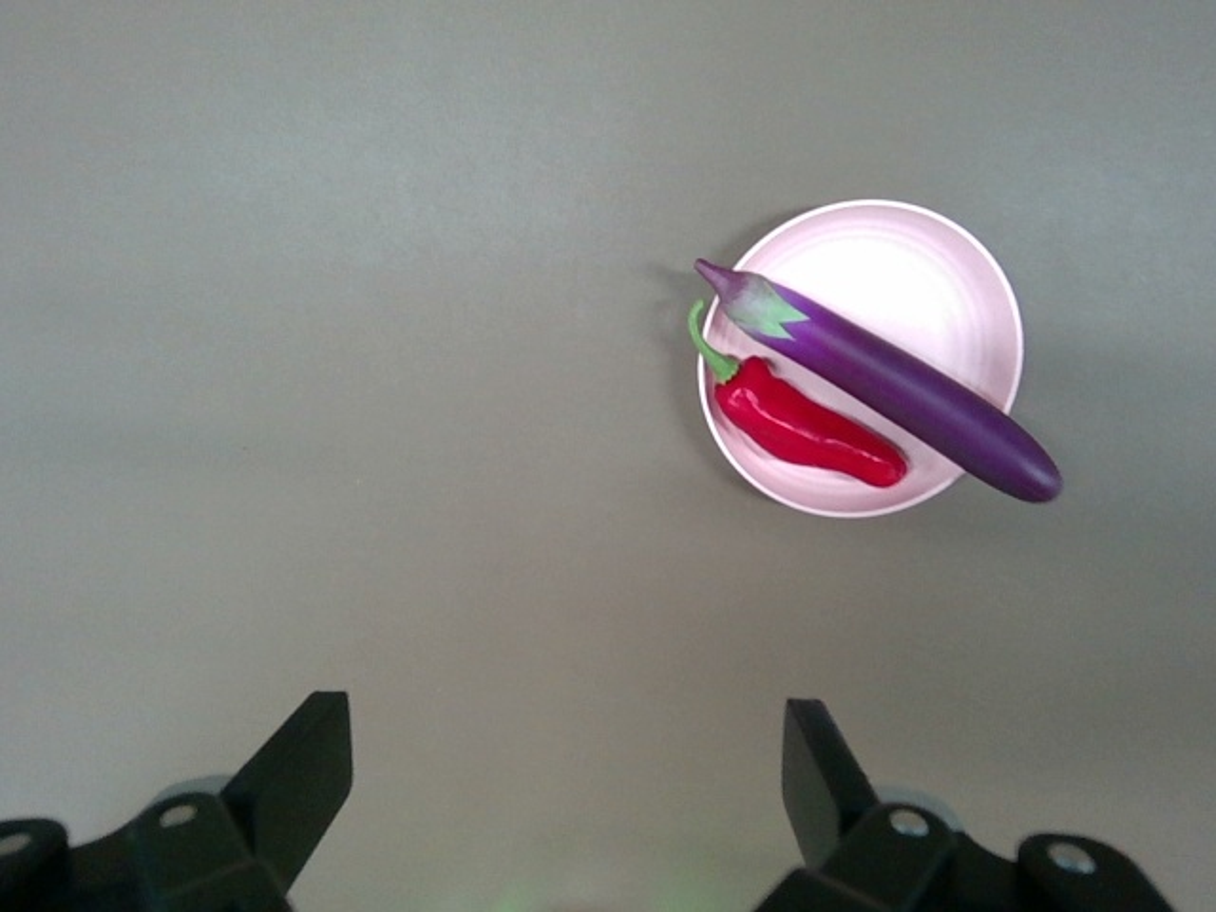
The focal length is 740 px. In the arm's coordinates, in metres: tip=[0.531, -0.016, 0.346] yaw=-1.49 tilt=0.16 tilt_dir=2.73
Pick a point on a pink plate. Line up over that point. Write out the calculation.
Pink plate: pixel (892, 257)
Going straight down, the gripper lands at: (638, 435)
Gap right in the picture ≈ 0.159 m
Gap up in the picture ≈ 0.116 m
Picture right, in the arm's axes = (cos(yaw), sin(yaw)) = (cos(-1.49), sin(-1.49)) = (0.081, -0.997)
Picture up, in the arm's axes = (-sin(yaw), cos(yaw)) = (0.997, 0.081)
Move = gap right × picture right + gap up × picture up = 0.159 × (0.081, -0.997) + 0.116 × (0.997, 0.081) = (0.129, -0.149) m
New position = tip + move = (0.531, -0.016) + (0.129, -0.149) = (0.660, -0.165) m
Distance to move = √(0.129² + (-0.149)²) = 0.197 m
Lined up before the move (within 0.02 m)? 0.197 ≥ 0.02, so no
